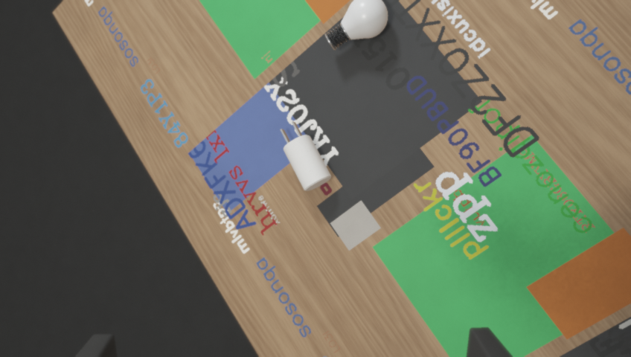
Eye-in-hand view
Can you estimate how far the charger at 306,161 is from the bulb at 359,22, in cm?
12.3
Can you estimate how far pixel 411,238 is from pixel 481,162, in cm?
8.5
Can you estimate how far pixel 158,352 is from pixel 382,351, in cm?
126.4
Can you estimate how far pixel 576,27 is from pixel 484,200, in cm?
14.9
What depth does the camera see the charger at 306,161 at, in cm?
39.1
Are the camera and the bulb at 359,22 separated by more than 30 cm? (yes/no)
yes
